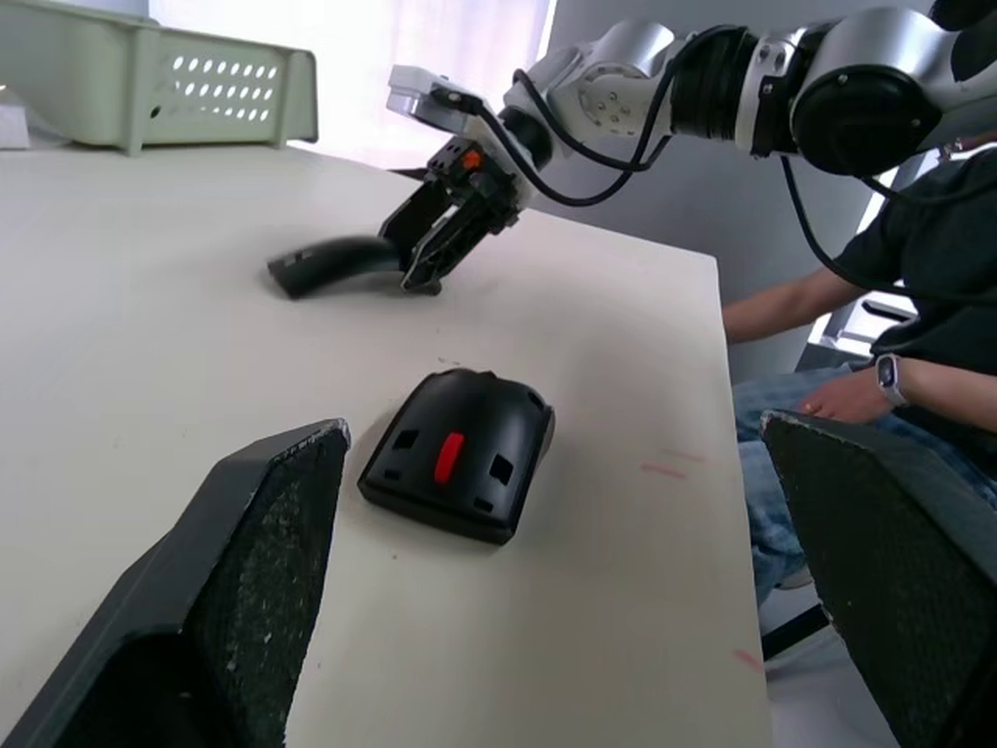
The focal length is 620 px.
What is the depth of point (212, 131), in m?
0.650
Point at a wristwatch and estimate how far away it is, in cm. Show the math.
Location: (888, 365)
Endpoints: (884, 356), (895, 406)
Size in pixels = sqrt((895 - 884)^2 + (406 - 356)^2) = 51 px
Physical size ≈ 6.9 cm
Depth = focal length * physical size / size in pixels = 620 * 6.9 / 51 = 83.9 cm
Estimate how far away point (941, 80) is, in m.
0.300
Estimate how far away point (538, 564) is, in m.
0.204
